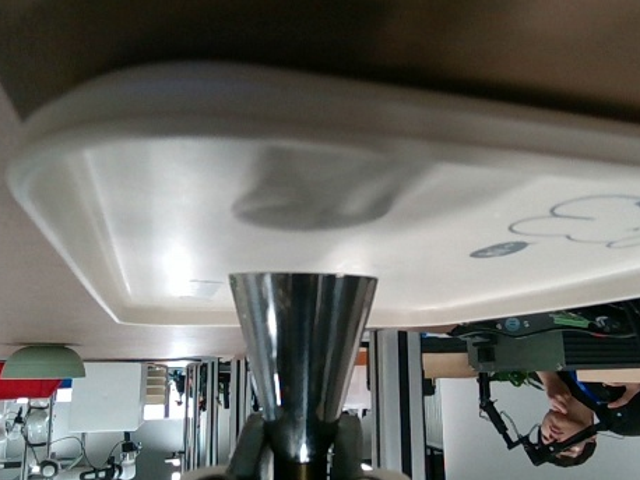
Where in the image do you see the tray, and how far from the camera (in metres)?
(471,222), 0.156 metres

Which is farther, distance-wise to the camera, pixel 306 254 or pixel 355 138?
pixel 306 254

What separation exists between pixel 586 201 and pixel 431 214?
0.041 metres

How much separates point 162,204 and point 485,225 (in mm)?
91

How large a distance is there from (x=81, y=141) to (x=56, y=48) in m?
0.015

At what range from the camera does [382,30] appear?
0.236 feet

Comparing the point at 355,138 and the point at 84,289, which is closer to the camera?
the point at 355,138

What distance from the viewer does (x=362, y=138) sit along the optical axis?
74 millimetres

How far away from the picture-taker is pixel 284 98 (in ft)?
0.233

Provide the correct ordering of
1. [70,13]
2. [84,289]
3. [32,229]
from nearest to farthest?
[70,13] < [32,229] < [84,289]

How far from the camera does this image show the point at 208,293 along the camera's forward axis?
0.951 feet

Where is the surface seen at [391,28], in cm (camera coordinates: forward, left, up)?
(7.2, -0.9, 2.8)

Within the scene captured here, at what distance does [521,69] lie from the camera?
0.081 metres

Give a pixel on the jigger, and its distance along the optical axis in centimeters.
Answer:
[303, 335], 12.9 centimeters

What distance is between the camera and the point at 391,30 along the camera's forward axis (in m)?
0.072

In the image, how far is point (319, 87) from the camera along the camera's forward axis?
7.3 centimetres

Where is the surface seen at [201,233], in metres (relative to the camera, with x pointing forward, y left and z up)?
(0.156, 0.034, 0.002)

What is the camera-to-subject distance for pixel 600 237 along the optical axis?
0.180 m
